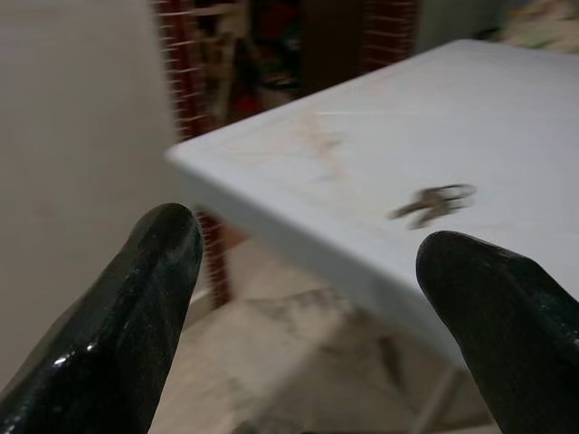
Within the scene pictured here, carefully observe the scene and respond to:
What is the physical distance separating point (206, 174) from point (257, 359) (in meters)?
0.725

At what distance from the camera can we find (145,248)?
0.075m

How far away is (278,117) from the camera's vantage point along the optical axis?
42.6 centimetres

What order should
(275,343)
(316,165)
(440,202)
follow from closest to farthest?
(440,202)
(316,165)
(275,343)

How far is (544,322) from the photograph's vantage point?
6.1cm

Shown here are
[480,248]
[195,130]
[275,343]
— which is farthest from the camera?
[275,343]

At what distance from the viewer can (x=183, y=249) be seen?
0.086 metres

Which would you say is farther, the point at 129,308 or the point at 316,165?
the point at 316,165

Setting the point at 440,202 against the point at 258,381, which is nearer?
the point at 440,202

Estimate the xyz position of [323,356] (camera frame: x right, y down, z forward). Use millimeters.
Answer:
(83, 358, 924)

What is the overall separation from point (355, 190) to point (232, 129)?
6.86 inches

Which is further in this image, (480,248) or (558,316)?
(480,248)

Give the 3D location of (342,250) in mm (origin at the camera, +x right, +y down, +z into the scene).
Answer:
(34, 23, 238)

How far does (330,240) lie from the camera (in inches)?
9.65

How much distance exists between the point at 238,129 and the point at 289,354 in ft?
2.290

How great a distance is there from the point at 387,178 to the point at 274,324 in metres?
0.785

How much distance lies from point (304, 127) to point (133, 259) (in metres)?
0.351

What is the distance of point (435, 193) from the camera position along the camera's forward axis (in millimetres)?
286

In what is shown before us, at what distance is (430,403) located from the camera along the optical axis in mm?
824

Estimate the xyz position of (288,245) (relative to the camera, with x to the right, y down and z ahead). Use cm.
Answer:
(-0.2, 2.2, 26.8)

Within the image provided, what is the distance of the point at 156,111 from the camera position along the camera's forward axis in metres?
0.773

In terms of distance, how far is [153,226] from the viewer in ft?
0.281

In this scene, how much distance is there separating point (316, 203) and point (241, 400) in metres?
0.732
